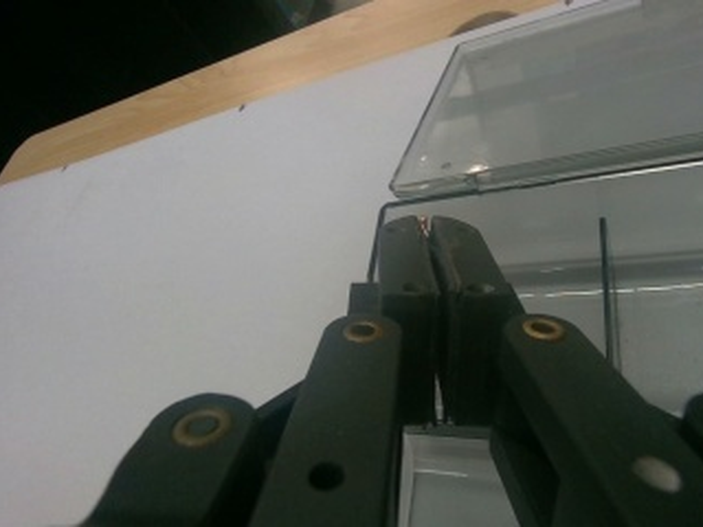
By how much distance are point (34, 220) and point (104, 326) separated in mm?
175

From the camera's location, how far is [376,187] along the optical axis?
219 millimetres

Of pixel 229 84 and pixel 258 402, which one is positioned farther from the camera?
pixel 229 84

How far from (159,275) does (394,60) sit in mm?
175

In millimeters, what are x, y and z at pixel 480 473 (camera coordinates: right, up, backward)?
(38, -63, -139)

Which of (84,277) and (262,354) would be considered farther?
(84,277)

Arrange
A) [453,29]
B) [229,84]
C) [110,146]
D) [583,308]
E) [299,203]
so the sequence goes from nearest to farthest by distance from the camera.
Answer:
[583,308] < [299,203] < [453,29] < [229,84] < [110,146]

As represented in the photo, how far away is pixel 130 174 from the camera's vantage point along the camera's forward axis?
0.351 meters

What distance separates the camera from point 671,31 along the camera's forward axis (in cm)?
17.6

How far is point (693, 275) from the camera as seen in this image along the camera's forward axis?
5.19 inches

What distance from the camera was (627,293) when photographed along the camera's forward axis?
0.453 feet

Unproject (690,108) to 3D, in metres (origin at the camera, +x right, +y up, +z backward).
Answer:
(0.119, 0.054, -0.157)

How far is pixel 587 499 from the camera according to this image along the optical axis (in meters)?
0.048

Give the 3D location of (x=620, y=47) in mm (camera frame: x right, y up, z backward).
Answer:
(110, 89, -186)

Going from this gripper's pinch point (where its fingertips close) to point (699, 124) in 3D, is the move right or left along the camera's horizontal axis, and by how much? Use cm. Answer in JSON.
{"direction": "right", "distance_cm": 10.0}

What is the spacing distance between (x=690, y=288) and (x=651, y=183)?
0.118ft

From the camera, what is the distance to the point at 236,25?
53.12 inches

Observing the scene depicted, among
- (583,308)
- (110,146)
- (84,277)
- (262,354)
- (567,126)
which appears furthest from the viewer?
(110,146)

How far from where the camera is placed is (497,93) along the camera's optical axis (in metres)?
0.205

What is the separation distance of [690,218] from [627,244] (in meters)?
0.020

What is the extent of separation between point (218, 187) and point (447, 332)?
9.01 inches

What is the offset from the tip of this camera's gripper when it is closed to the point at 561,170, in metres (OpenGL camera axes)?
(0.038, 0.031, -0.012)

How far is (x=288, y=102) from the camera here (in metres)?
0.291

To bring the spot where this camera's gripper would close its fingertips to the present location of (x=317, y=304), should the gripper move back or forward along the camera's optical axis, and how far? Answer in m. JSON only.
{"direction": "forward", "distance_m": 0.093}

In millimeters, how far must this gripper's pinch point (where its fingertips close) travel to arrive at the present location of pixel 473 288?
27

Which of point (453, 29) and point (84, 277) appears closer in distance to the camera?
point (453, 29)

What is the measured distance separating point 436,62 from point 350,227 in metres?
0.101
